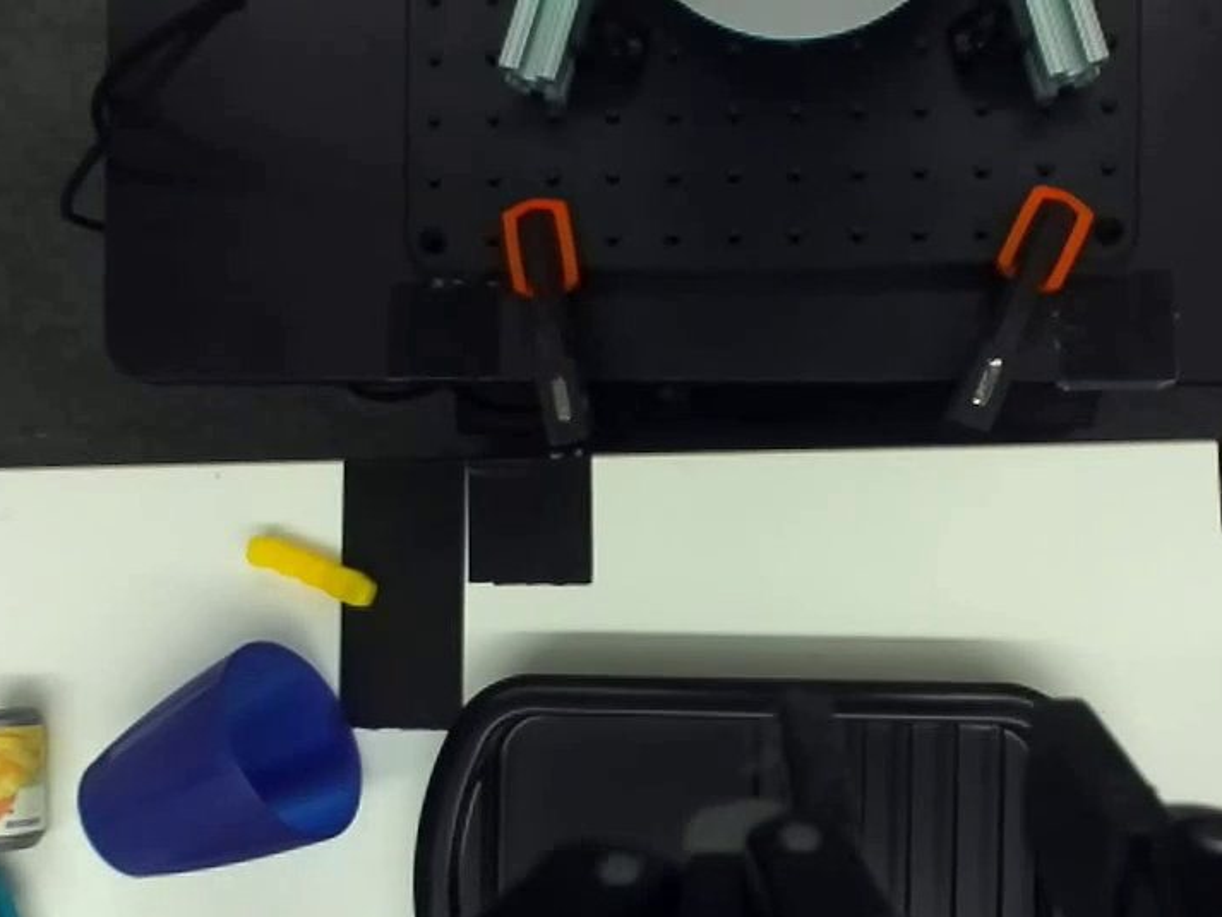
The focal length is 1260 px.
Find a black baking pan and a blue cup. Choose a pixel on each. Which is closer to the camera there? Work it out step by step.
Black baking pan: at (580, 756), depth: about 48.7 cm
Blue cup: at (221, 785), depth: about 44.1 cm
Depths: 44.1 < 48.7
Answer: blue cup
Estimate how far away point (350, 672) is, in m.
0.506
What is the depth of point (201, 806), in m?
0.447
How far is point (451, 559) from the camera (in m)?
0.501
